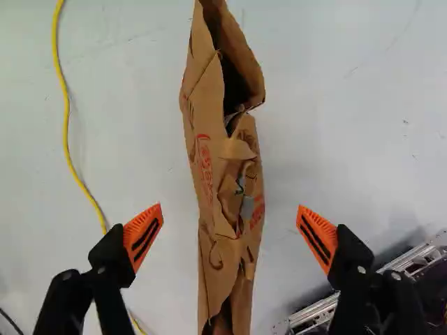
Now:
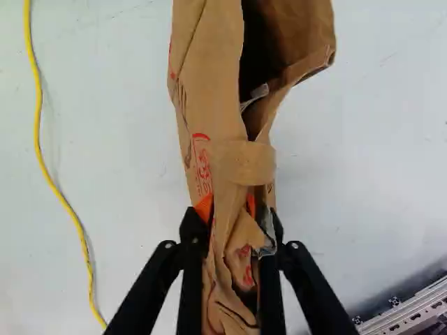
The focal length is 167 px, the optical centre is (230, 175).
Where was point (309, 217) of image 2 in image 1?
[292, 202]
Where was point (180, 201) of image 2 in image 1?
[186, 190]
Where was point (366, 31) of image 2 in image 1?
[334, 50]
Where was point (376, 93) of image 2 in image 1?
[343, 100]
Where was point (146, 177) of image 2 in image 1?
[158, 171]
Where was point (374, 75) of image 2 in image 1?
[341, 85]
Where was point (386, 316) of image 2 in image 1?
hidden
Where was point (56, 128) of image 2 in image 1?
[82, 131]
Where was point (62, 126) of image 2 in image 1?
[87, 130]
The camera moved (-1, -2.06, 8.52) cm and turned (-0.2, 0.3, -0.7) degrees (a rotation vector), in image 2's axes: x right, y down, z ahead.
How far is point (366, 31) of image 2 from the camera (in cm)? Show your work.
Match in image 1: (334, 50)
Lens distortion: too large to triangulate
Depth ≈ 31.4 cm
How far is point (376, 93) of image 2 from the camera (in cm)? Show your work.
Match in image 1: (343, 100)
Lens distortion: small
With the camera's turn undone = (343, 100) rotated by (0.2, -0.3, 0.7) degrees = (343, 101)
Parallax in x = 343 − 376 = -33 px
Pixels from centre = 343 − 230 = 113 px
Depth = (focal length × move right − pixels from centre × move ahead) / parallax = (167 × (-1) − 113 × 8.52) / (-33) = (-167 − 962.76) / (-33) = -1129.76 / (-33) = 34.2 cm
